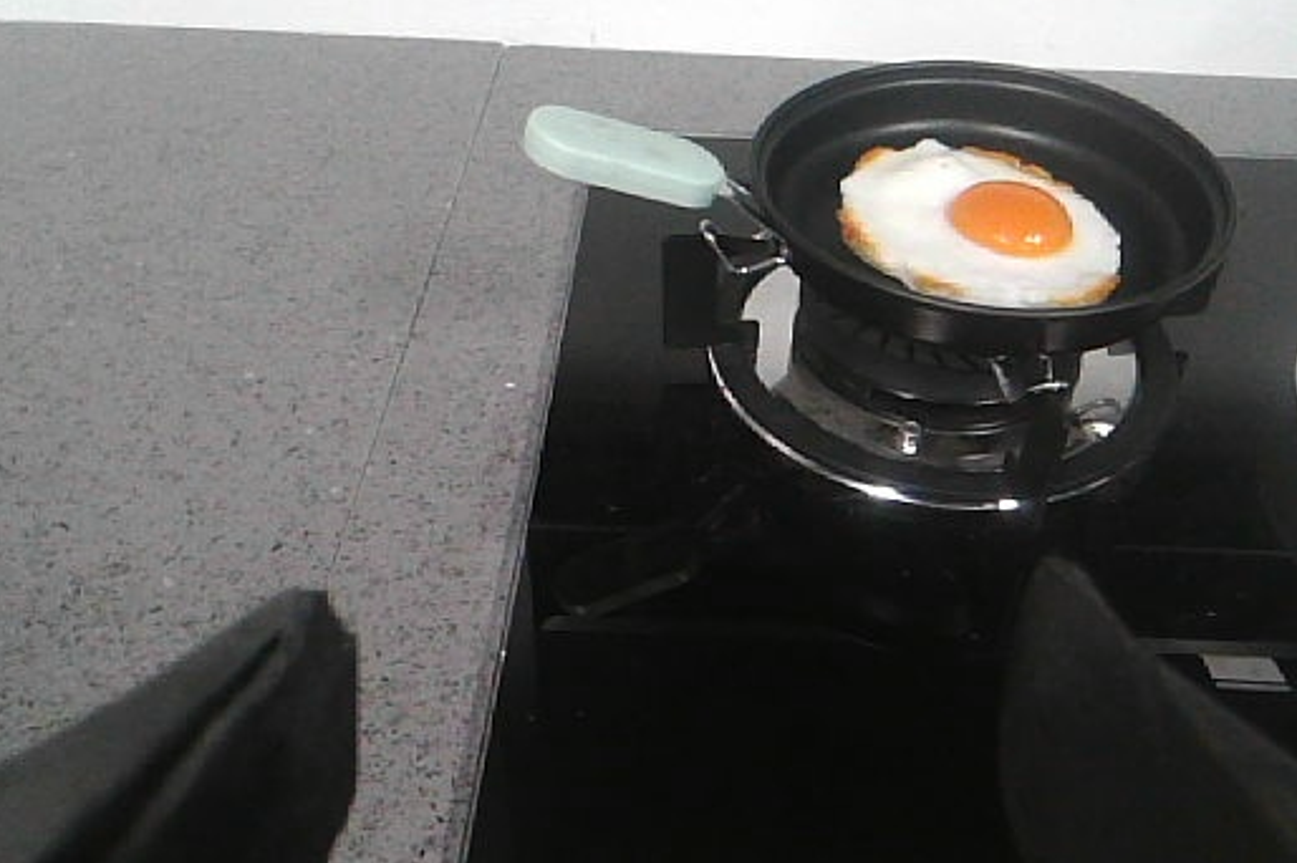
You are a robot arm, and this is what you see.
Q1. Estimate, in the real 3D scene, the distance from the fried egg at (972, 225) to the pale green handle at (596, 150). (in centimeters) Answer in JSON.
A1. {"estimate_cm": 13.2}

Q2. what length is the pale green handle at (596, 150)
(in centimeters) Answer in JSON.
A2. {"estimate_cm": 6.4}

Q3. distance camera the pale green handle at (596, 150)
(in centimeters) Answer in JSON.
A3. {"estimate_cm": 37.9}

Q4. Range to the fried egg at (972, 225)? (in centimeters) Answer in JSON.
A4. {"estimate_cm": 42.0}

